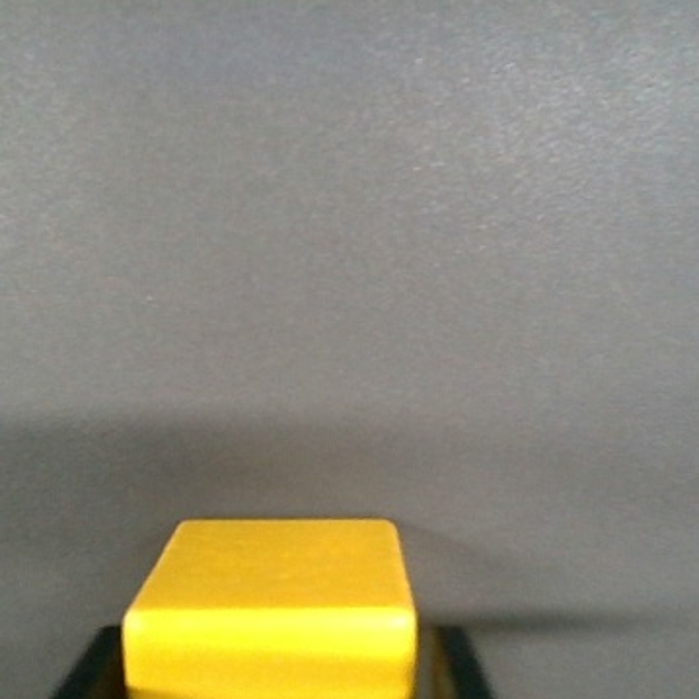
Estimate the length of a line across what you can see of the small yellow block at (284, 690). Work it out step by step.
True span: about 4.8 cm
Edges: (127, 690), (413, 690)
Apparent span = 413 - 127 = 286 px
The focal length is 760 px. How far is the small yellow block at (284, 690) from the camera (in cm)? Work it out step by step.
Depth = focal length * true span / apparent span = 760 * 4.8 / 286 = 12.8 cm
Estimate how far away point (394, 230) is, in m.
0.164
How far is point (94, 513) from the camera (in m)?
0.172
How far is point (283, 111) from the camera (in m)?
0.160
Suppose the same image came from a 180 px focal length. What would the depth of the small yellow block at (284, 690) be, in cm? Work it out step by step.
Depth = focal length * true span / apparent span = 180 * 4.8 / 286 = 3.0 cm
